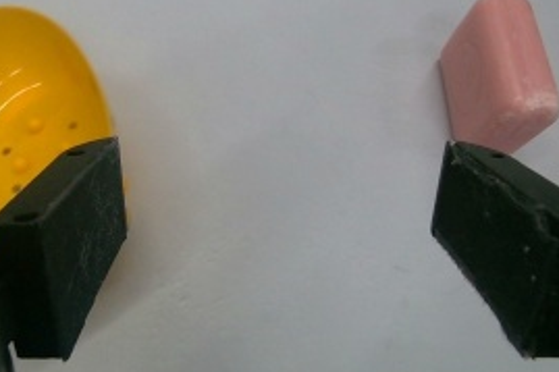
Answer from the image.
In a horizontally flipped copy of this image, which side of the shell would the pink block at (499, 71) be on, right or left?
left
If this photo were printed on clear film and viewed from the front, would the pink block at (499, 71) be on the right or left of the shell?
right
